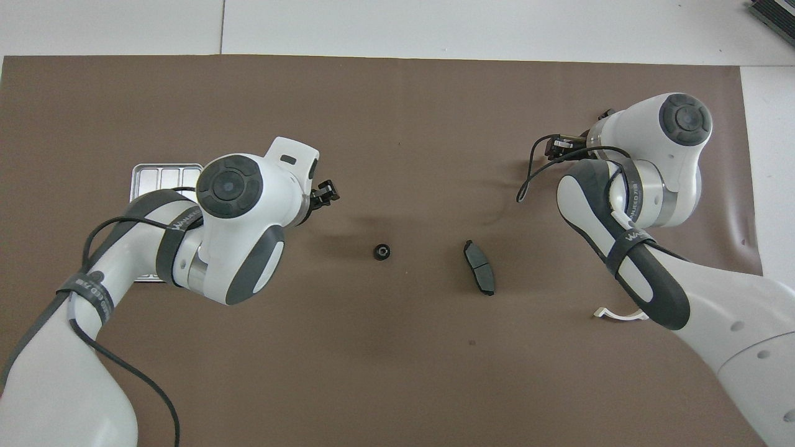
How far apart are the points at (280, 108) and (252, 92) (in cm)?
7.5
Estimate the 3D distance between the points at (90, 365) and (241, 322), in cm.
47.7
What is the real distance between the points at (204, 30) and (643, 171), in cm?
91.1
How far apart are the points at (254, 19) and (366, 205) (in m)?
0.488
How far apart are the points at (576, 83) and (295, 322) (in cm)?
78.3
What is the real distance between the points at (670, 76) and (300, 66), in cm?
80.8
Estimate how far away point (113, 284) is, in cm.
45.1
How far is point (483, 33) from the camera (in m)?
0.943
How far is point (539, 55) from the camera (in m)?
0.937
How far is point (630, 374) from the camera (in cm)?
84.9
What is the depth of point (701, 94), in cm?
92.5
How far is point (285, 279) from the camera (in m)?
0.862
